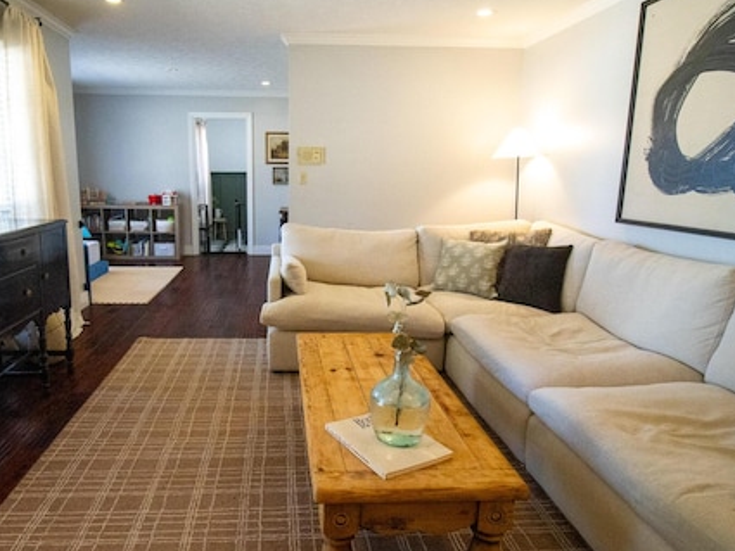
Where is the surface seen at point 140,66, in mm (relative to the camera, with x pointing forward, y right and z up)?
(5329, -2474, 2284)

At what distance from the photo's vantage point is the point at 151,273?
20.1 feet

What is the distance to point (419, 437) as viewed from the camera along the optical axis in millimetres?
1609

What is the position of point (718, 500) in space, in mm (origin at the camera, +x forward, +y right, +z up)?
(1426, 873, -566)

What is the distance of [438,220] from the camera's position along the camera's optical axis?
4.79m

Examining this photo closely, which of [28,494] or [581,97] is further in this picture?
[581,97]

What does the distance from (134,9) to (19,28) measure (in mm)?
754

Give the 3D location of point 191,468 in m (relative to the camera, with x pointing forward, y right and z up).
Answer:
(2.15, -0.77, -0.84)

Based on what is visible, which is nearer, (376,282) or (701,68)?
(701,68)

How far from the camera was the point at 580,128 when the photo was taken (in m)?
3.79

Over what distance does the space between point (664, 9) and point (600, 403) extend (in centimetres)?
229

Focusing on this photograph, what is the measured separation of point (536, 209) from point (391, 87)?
5.26 feet

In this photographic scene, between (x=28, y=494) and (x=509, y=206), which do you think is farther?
(x=509, y=206)

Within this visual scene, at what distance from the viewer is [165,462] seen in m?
2.19

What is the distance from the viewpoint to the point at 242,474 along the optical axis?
7.04 feet

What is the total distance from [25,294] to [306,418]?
1.76m

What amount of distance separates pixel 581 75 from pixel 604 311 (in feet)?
5.85

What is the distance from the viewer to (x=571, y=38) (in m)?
3.90

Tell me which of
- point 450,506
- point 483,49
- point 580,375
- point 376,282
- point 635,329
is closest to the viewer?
point 450,506

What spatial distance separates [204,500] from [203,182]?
6.13 m

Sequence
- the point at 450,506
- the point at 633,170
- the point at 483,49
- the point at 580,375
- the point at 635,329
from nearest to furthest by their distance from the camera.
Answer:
the point at 450,506 < the point at 580,375 < the point at 635,329 < the point at 633,170 < the point at 483,49

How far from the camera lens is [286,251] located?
12.6 feet

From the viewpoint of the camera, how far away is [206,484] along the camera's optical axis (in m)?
2.06
